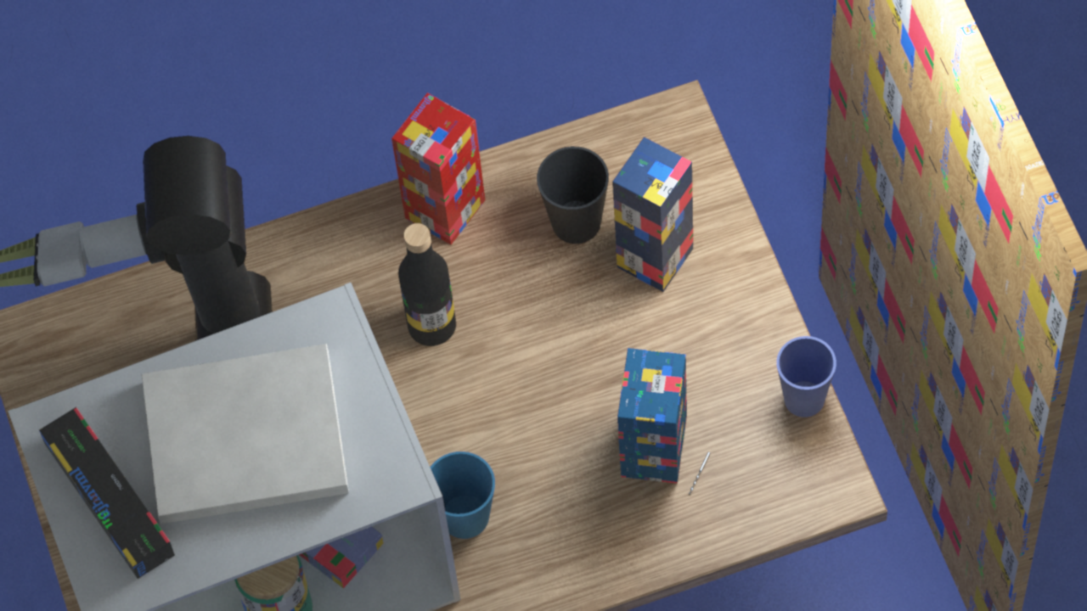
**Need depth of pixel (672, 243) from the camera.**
4.09 meters.

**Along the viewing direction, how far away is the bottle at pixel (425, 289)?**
4.01 meters.

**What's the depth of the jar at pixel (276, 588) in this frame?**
3.85 meters.

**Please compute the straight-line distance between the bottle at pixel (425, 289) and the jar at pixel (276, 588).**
0.41 meters.

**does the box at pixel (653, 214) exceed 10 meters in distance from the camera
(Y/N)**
N.

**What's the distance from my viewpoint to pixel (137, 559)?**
3.66 meters.

